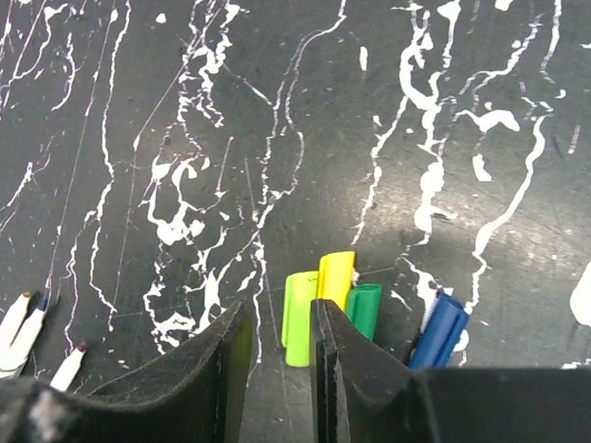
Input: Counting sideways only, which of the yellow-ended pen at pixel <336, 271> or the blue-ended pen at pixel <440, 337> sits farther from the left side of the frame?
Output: the blue-ended pen
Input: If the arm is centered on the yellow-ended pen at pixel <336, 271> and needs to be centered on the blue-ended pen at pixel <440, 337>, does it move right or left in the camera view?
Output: right
